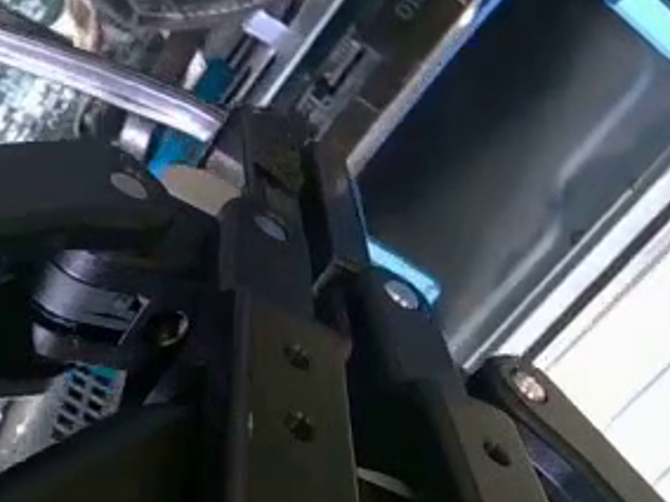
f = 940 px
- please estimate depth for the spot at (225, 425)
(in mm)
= 80
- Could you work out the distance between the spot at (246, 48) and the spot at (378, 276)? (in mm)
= 129
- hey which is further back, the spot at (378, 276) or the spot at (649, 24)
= spot at (649, 24)
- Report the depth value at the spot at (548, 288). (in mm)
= 196
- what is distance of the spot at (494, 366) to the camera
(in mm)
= 119
